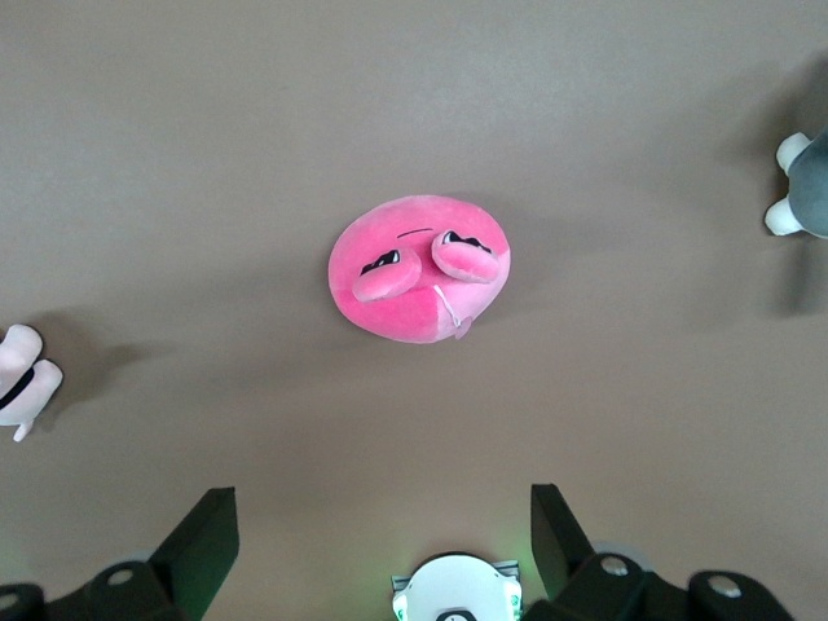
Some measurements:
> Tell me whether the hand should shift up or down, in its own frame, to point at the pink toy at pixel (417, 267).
up
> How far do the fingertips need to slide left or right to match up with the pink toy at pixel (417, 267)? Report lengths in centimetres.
1.3 to the right
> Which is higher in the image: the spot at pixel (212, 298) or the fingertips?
the spot at pixel (212, 298)
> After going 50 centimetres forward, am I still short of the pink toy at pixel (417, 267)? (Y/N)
N
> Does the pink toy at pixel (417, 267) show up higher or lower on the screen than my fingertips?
higher
